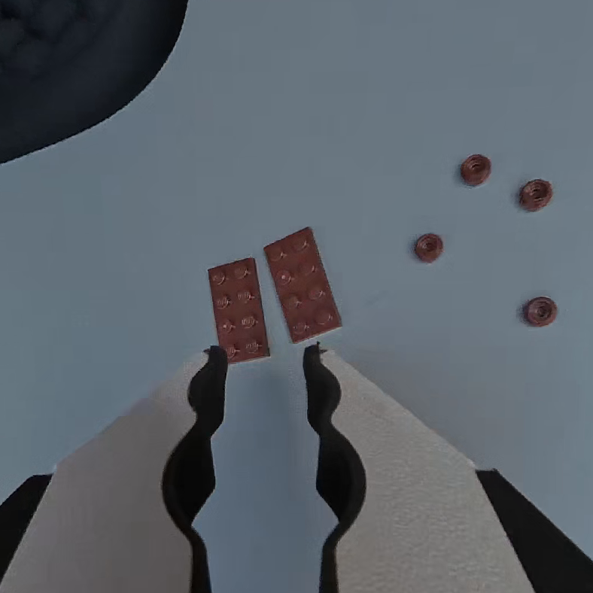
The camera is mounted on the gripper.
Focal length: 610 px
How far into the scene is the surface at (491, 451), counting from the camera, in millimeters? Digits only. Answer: 166
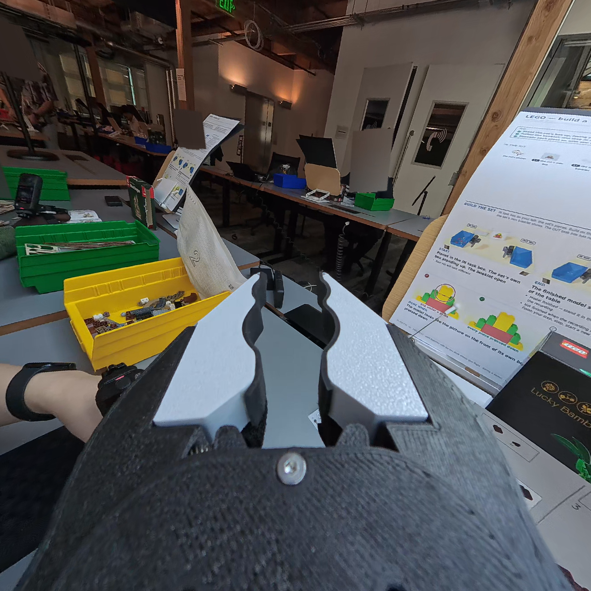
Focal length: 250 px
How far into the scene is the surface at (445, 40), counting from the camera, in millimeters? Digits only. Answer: 3352
